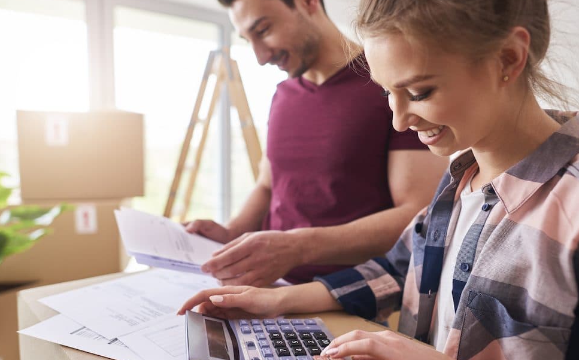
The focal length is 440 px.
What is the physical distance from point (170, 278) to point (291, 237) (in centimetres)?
25

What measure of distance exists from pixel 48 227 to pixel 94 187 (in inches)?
8.3

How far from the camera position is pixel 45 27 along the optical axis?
2.12 m

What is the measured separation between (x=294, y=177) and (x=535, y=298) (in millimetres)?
666

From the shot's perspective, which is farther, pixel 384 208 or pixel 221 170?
pixel 221 170

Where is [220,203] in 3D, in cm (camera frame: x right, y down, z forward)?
(-45, 15, 287)

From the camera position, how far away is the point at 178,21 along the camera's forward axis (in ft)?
8.37

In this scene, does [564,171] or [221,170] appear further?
[221,170]

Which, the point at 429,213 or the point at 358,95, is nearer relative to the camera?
the point at 429,213

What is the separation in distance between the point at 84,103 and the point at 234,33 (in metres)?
1.02

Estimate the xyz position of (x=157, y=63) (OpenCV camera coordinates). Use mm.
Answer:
(-738, -653, 2488)

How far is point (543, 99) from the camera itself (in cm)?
59

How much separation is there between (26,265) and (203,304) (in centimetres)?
129

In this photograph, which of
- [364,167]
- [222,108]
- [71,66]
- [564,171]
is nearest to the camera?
[564,171]

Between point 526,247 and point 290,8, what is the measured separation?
815mm

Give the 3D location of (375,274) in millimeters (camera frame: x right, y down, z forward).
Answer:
(142, 156, 730)

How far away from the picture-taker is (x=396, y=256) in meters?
0.75

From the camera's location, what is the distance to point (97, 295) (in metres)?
0.74

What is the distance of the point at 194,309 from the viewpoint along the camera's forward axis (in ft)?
2.08

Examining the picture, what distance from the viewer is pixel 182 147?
204 cm

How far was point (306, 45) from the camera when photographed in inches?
42.2

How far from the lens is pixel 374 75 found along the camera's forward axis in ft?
1.83

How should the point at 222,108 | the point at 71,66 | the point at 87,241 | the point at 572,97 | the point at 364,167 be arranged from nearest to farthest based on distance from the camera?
the point at 572,97 → the point at 364,167 → the point at 87,241 → the point at 71,66 → the point at 222,108
